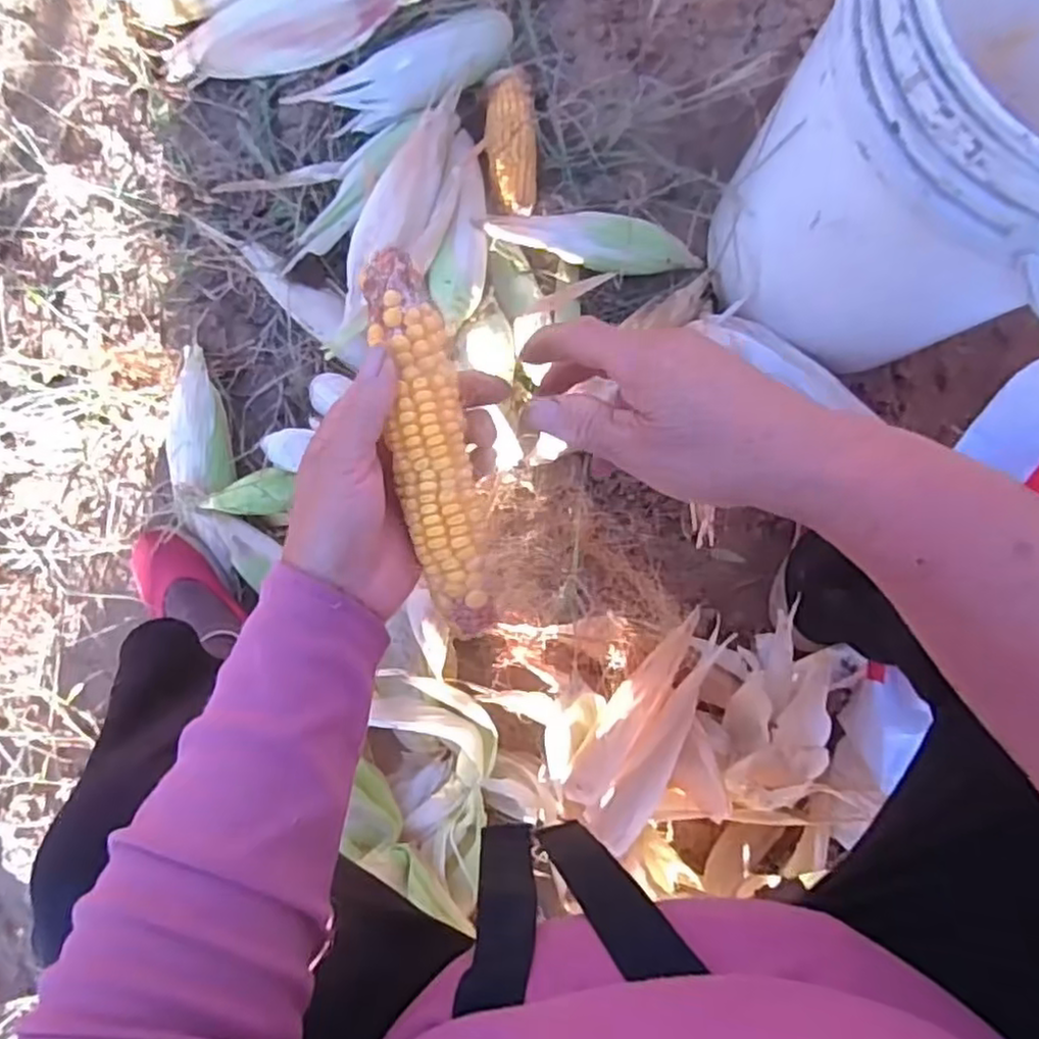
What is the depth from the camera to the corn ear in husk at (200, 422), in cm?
76.6
